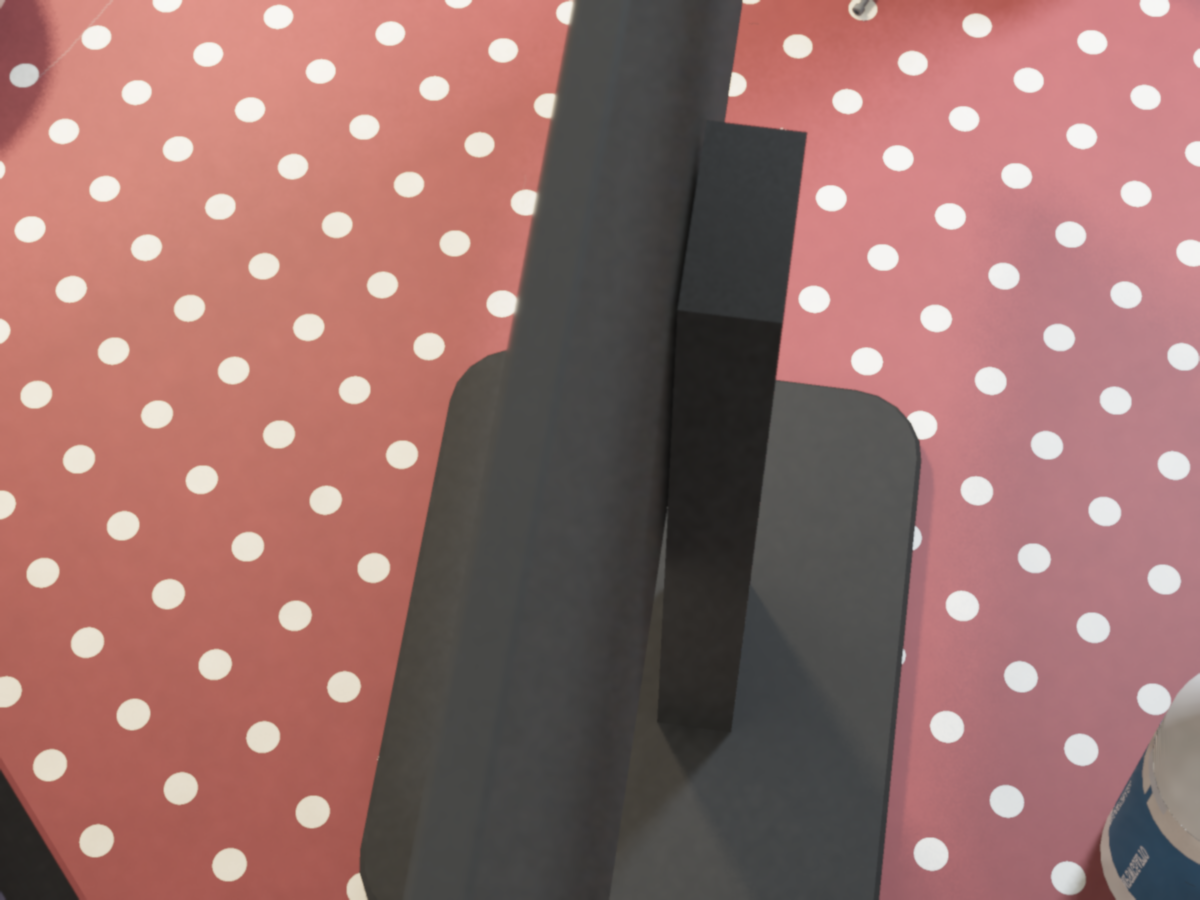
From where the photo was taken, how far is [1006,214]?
917 mm

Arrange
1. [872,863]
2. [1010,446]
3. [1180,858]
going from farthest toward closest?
[1010,446] → [872,863] → [1180,858]

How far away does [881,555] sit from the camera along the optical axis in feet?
2.757

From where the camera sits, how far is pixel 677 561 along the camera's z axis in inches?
27.44

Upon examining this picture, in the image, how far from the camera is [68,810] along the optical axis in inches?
31.85

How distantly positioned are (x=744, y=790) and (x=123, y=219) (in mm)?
325

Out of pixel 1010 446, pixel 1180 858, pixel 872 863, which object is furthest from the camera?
pixel 1010 446

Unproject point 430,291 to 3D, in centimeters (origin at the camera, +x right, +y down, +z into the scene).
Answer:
(-6.3, -5.9, 90.2)

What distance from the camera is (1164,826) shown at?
28.58 inches

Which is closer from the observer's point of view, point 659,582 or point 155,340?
point 659,582

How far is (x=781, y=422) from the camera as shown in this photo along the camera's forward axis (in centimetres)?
86.4

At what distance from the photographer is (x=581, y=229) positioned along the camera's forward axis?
1.052ft

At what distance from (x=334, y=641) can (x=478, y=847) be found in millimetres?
560

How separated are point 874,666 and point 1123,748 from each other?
0.088 meters

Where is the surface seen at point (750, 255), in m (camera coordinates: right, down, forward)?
(0.036, -0.047, 0.579)

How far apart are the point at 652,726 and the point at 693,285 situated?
0.270 metres

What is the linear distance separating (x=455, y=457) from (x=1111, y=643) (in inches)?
9.35

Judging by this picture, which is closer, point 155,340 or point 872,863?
point 872,863

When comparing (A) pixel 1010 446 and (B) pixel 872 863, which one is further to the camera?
(A) pixel 1010 446

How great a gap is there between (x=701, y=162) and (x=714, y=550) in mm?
137

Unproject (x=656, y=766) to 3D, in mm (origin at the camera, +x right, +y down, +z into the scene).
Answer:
(19, 105, 805)

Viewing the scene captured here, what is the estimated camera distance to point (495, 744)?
28.8 centimetres

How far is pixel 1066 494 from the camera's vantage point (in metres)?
0.862
